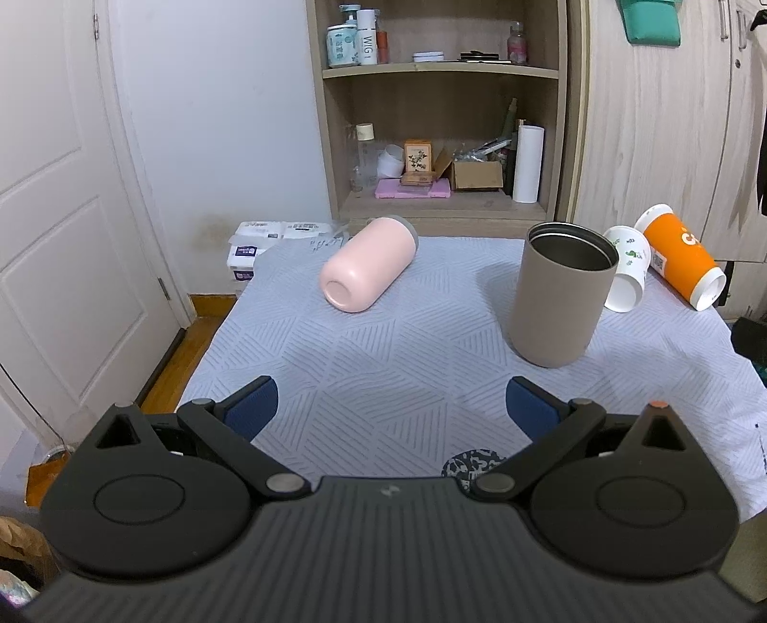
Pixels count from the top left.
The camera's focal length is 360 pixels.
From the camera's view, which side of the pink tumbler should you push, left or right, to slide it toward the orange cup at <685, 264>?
left
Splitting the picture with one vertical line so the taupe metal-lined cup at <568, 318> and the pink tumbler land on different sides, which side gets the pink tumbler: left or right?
left
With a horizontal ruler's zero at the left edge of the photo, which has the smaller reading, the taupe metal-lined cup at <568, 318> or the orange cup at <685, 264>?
the taupe metal-lined cup
